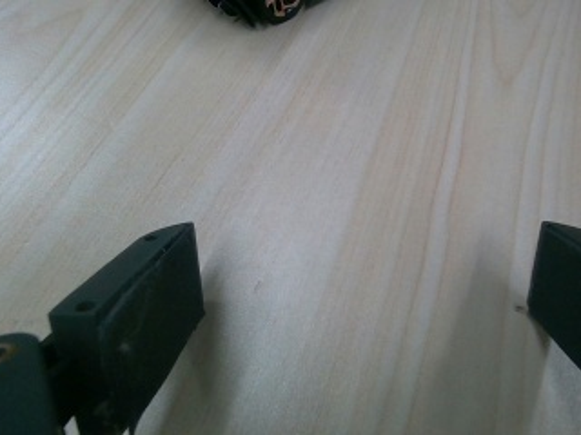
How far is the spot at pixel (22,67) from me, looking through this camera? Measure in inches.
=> About 5.9 in
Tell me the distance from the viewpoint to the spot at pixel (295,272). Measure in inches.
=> About 4.2 in
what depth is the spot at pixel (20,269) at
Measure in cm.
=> About 11.2 cm
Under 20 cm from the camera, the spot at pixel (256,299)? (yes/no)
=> Yes
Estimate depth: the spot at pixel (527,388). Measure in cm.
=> About 8.8 cm
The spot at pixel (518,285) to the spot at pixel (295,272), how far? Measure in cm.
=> About 6.0 cm
